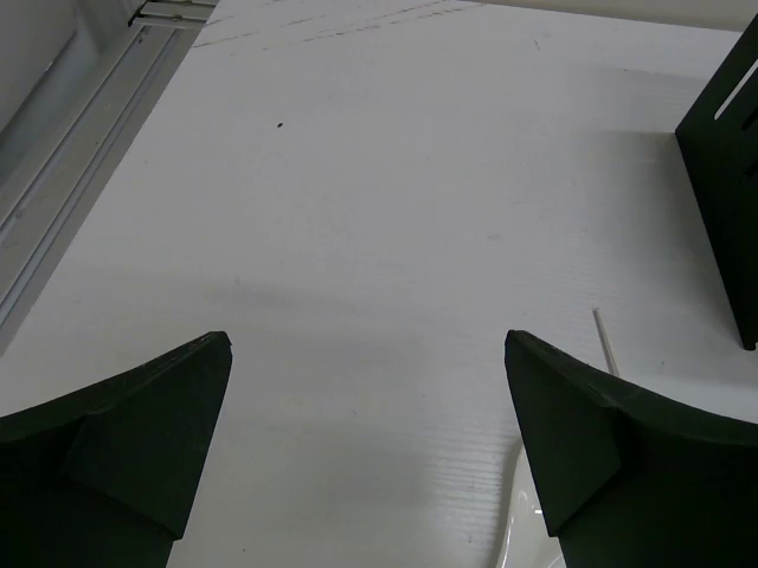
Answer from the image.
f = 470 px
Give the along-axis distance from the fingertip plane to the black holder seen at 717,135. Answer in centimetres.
Looks like 19 centimetres.
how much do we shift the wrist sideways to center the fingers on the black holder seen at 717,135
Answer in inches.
9 inches right to line up with the black holder seen at 717,135.
